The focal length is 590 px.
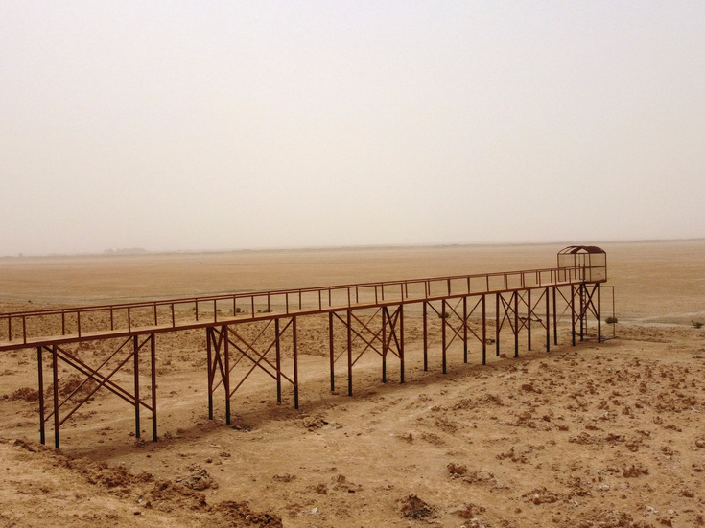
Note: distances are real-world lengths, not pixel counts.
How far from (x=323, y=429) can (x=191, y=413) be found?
4.74m

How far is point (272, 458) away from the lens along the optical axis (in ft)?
49.5

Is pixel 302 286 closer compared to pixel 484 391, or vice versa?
pixel 484 391

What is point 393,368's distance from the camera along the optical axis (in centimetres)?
2592

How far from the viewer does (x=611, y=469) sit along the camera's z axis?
45.7 feet

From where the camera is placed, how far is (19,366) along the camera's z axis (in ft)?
83.3

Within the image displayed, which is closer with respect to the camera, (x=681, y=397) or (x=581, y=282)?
(x=681, y=397)

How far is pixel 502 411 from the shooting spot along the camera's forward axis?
1881 centimetres

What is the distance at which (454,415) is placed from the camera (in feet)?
60.8

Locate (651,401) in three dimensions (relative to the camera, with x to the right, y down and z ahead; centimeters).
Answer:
(950, 437, 1941)

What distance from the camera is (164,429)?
1752 cm

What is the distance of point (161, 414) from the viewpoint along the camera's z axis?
1905 centimetres

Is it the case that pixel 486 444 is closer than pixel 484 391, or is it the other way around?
pixel 486 444

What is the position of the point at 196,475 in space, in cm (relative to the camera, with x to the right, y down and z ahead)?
(-366, 495, 1363)

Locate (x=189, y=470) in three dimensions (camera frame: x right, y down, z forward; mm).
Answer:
(-4001, 5056, 14287)

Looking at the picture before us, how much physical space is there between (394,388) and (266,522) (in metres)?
11.8

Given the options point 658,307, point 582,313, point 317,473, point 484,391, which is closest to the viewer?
point 317,473

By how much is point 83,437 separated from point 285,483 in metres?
7.19

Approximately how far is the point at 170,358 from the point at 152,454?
37.8 feet

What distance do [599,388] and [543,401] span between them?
2.91 metres

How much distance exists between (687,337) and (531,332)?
7694 millimetres

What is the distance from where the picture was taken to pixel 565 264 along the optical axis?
3657cm

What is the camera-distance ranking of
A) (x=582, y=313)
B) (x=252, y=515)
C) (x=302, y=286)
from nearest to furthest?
1. (x=252, y=515)
2. (x=582, y=313)
3. (x=302, y=286)
